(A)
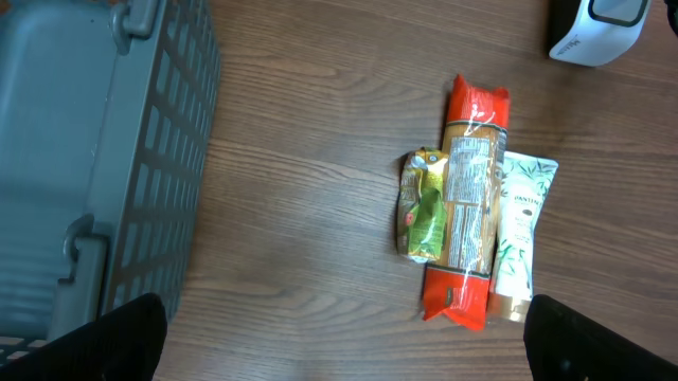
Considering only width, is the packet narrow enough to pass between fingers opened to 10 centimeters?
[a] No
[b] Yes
[b] Yes
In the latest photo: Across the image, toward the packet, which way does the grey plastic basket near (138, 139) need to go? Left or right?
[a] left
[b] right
[b] right
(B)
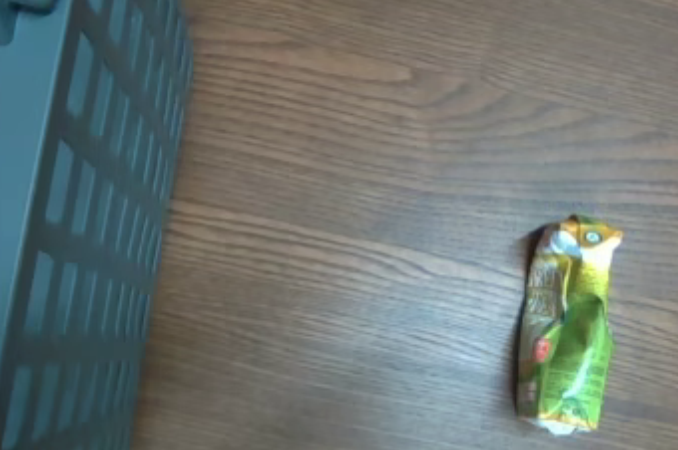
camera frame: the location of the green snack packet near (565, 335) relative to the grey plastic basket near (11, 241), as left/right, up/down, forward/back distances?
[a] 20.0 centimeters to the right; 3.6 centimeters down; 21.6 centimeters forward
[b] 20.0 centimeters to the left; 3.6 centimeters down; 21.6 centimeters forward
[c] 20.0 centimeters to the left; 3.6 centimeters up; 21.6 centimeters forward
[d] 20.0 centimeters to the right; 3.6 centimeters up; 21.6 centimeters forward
[a] 20.0 centimeters to the right; 3.6 centimeters down; 21.6 centimeters forward
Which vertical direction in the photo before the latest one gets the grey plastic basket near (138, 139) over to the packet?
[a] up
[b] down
[b] down
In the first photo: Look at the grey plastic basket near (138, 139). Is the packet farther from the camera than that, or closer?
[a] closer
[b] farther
[b] farther
